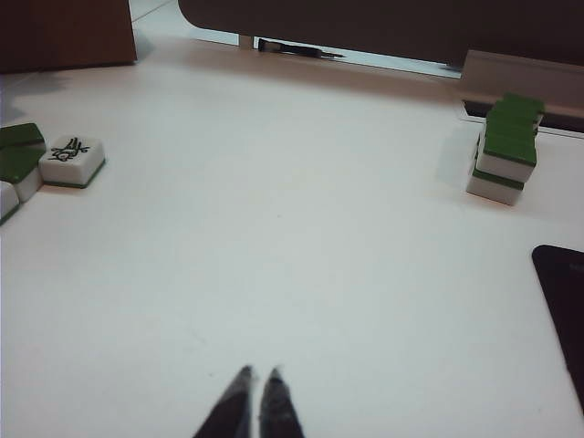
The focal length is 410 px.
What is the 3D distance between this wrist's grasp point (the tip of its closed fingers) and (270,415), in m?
0.123

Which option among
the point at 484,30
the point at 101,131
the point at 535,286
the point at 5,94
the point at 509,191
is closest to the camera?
the point at 535,286

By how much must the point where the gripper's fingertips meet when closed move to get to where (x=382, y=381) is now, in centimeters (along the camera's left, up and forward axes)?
(-5.4, -4.9, 12.9)

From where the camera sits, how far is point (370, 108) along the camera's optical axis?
20.34 inches

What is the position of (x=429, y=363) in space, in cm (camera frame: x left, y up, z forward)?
(-7.3, -8.1, 23.6)

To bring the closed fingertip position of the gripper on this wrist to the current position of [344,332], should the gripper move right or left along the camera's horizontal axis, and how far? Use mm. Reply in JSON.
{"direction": "right", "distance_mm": 36}

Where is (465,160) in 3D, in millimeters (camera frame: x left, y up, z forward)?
(-174, 63, 435)

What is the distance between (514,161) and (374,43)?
0.335 meters

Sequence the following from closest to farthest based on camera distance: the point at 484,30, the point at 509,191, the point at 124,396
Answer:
the point at 124,396
the point at 509,191
the point at 484,30

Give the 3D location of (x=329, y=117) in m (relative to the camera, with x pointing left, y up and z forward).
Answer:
(-0.035, 0.120, 0.483)

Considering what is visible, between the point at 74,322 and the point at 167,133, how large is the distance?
0.750 ft

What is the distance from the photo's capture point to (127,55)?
532mm

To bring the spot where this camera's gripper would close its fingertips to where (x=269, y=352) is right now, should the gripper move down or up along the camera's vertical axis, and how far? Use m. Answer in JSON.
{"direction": "down", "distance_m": 0.036}

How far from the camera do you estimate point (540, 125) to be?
52.7cm

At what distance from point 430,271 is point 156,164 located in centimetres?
24.6

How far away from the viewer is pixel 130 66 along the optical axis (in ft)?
1.769

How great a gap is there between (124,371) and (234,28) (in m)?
0.548

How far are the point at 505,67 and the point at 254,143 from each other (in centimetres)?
38.6

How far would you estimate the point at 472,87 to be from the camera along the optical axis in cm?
58.8

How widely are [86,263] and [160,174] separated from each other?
4.37 inches

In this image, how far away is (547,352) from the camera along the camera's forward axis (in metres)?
0.251

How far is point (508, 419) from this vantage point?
8.45 inches

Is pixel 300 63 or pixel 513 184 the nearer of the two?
pixel 513 184

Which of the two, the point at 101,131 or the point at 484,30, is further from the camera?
the point at 484,30

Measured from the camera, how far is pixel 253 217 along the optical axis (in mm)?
323

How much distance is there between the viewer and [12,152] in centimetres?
31.8
